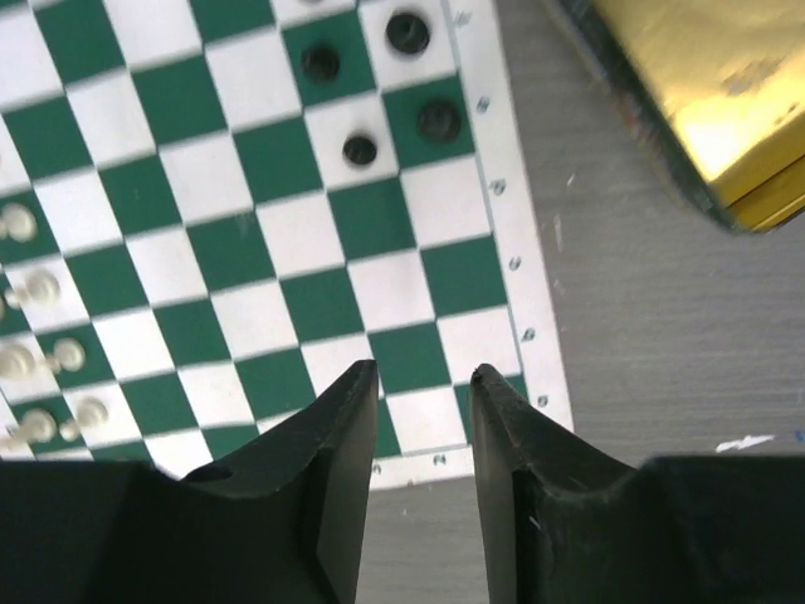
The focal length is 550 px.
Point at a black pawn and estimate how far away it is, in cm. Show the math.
Pixel: (405, 28)
Endpoints: (386, 33), (429, 33)
Apparent size = 429 - 386 = 43 px
Physical size: about 1.9 cm
Distance = focal length * physical size / apparent size = 550 * 1.9 / 43 = 24.3 cm
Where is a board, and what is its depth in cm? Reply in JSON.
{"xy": [254, 261], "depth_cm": 27.7}
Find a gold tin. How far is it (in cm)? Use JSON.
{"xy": [784, 87], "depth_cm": 23.0}
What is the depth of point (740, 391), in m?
0.276
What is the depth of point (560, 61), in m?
0.238
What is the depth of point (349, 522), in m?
0.098
